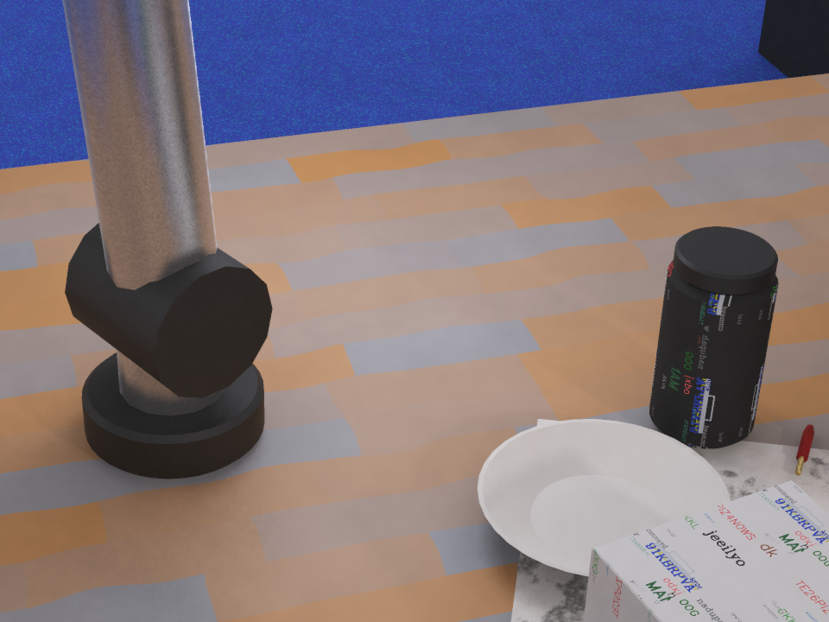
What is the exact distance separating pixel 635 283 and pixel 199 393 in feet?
1.309

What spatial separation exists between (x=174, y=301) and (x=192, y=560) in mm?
156

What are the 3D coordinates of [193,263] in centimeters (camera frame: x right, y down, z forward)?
(-13.5, -2.9, 101.8)

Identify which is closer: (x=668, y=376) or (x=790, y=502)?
(x=790, y=502)

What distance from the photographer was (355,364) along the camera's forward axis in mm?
1188

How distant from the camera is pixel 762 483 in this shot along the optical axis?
42.69 inches

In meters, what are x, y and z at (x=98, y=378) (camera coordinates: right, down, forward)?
(-0.209, 0.045, 1.103)

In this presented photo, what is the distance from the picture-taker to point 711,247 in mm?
1067

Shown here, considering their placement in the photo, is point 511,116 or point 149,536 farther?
point 511,116

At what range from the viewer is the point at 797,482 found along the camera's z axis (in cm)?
108.6

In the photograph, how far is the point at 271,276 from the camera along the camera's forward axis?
4.216 feet

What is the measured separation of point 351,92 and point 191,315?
95.89 inches

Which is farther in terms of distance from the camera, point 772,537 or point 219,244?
point 219,244

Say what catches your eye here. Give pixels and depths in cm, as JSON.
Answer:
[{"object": "jar", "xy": [713, 336], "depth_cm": 105.9}, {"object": "plate", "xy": [591, 487], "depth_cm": 106.9}]

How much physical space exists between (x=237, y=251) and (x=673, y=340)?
393 mm

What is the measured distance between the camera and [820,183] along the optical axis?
4.735ft

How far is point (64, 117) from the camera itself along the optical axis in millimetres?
3267

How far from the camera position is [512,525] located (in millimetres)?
1020
